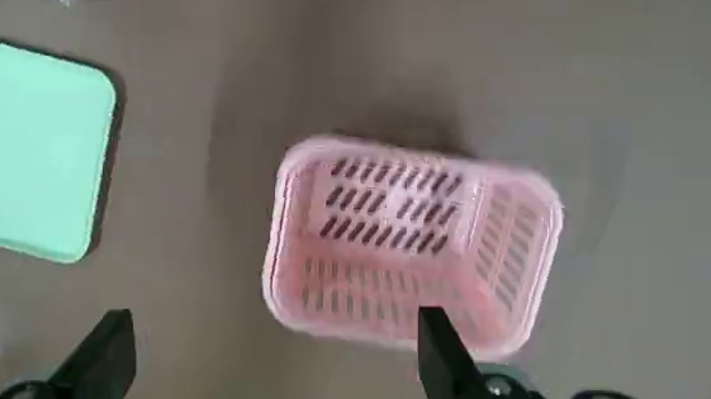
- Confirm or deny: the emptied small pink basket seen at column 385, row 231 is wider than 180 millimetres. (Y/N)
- Y.
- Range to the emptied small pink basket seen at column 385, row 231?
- 630 millimetres.
